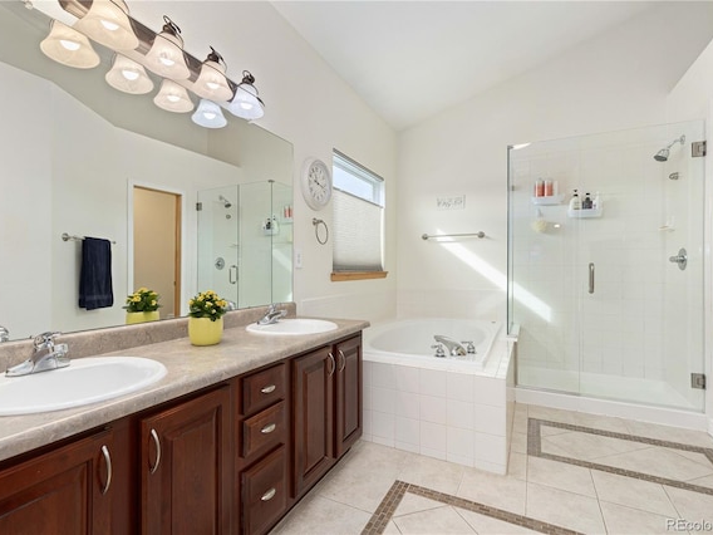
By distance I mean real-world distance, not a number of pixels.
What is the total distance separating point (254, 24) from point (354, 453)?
2.58m

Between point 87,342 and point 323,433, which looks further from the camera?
point 323,433

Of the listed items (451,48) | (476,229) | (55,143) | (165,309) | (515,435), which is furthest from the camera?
(476,229)

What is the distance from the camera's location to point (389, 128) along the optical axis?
12.8 feet

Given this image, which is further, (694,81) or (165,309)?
(694,81)

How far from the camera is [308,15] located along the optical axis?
2.25 meters

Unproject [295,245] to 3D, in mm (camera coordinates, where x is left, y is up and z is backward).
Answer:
(412, 148, -2366)

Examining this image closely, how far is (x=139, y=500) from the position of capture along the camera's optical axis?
899 mm

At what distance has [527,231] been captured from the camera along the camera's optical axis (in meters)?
3.32

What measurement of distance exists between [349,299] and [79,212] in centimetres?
206

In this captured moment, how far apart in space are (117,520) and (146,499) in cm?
7

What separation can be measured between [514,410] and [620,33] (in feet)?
11.2

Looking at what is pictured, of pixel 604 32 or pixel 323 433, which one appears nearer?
pixel 323 433

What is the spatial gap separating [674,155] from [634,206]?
1.47ft

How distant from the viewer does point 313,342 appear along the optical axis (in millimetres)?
1583

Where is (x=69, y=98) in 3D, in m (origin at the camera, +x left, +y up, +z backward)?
(1.00, 0.59, -1.20)

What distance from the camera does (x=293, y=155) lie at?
2350mm

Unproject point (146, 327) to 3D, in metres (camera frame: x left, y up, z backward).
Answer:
(0.86, -0.24, -1.42)

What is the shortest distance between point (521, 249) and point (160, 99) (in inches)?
120

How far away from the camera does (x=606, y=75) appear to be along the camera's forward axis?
10.8 feet

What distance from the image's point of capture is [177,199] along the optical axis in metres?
1.58

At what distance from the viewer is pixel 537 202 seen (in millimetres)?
3307

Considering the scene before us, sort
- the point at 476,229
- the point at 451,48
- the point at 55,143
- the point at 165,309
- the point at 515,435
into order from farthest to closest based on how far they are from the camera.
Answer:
1. the point at 476,229
2. the point at 451,48
3. the point at 515,435
4. the point at 165,309
5. the point at 55,143
